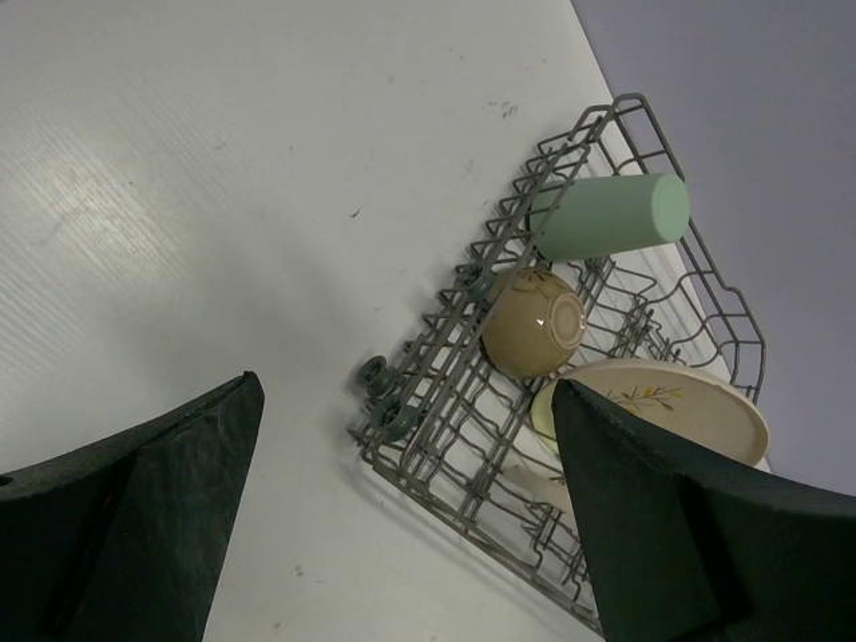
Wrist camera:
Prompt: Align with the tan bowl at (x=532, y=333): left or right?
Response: right

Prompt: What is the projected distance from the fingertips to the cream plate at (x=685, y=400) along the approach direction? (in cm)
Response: 15.9

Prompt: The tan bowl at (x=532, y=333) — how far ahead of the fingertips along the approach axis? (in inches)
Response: 8.3

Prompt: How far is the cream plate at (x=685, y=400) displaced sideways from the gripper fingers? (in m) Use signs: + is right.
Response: 0.230

